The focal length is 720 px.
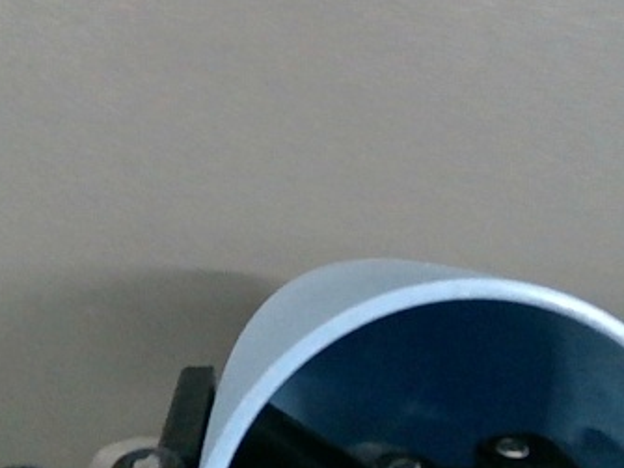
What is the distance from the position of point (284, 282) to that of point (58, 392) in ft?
0.264

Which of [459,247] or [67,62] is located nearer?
[67,62]

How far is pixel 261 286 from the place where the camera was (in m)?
0.238

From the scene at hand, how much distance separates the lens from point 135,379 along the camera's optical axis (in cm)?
23.6

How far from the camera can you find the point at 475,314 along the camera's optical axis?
0.185 meters

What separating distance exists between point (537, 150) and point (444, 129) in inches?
1.33

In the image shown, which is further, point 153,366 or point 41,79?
point 153,366

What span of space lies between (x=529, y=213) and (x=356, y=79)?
7.6cm

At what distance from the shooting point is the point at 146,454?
124mm

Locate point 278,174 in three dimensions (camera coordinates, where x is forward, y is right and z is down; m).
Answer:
(0.233, -0.011, -0.019)

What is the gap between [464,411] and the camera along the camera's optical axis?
0.193m

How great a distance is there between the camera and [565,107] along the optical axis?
24.6 centimetres

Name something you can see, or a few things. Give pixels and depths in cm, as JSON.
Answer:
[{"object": "cup", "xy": [492, 366], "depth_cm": 18.4}]

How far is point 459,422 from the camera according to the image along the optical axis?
195 millimetres

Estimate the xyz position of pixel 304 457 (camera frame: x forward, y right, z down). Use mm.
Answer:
(124, -1, 37)

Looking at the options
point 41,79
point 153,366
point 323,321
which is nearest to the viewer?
point 323,321

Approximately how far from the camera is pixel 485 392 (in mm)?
187
